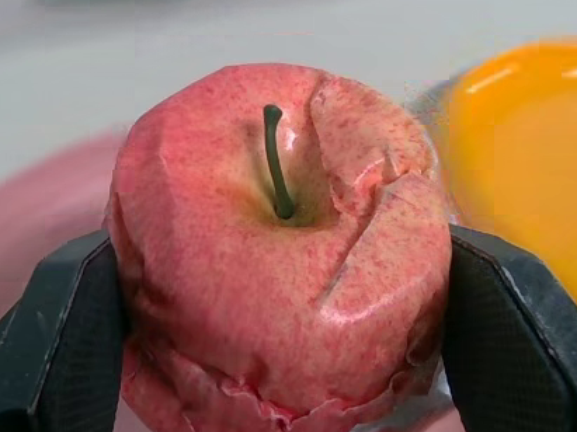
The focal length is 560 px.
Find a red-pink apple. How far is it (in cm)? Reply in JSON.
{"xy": [280, 277], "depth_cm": 7.5}
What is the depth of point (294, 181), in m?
0.10
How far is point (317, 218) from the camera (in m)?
0.09
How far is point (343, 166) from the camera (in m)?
0.09
